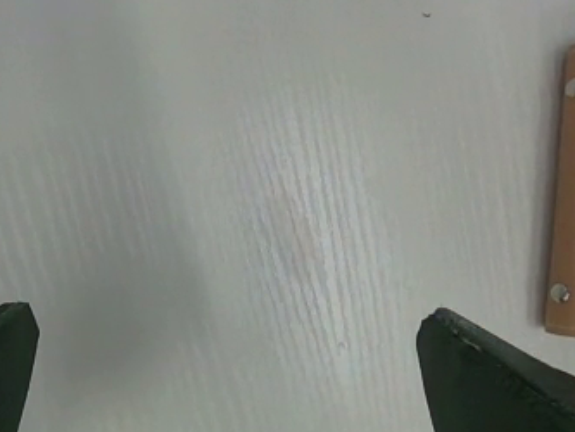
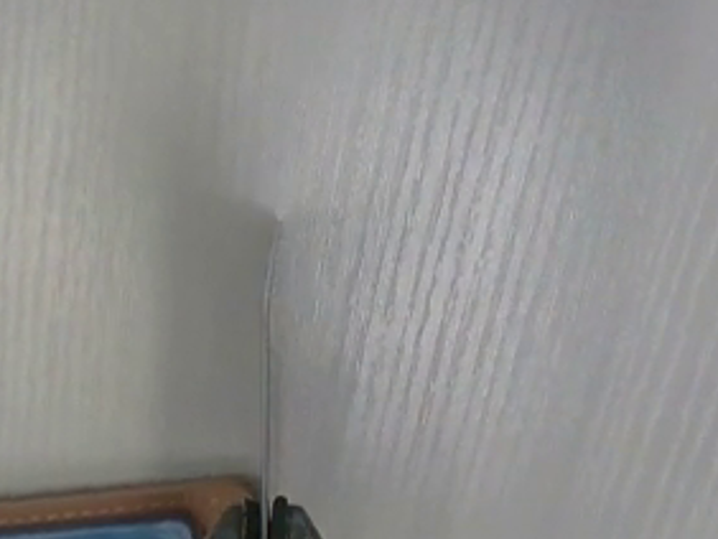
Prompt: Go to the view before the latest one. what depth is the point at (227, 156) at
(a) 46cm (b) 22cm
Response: (b) 22cm

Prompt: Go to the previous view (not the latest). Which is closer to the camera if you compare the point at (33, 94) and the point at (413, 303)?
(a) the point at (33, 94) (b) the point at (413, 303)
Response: (a) the point at (33, 94)

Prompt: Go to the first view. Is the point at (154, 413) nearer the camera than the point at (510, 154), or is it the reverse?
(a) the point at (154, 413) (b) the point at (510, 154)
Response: (a) the point at (154, 413)

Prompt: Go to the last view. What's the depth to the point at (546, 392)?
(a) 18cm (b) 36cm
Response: (a) 18cm

